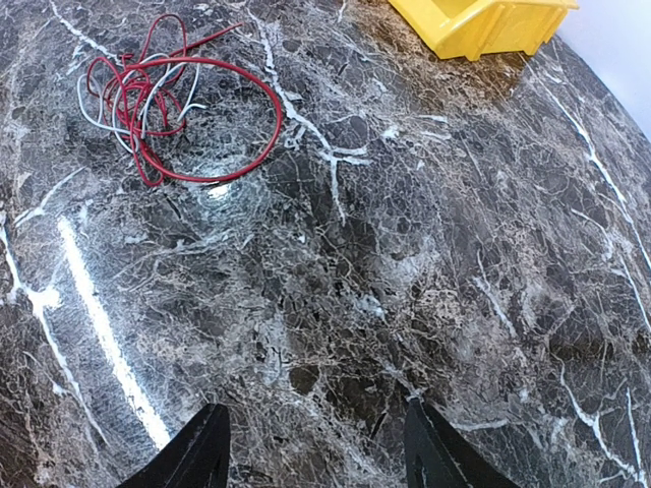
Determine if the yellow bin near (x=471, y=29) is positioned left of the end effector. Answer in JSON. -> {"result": false}
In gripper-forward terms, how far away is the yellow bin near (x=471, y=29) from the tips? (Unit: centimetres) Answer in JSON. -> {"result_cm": 21.2}
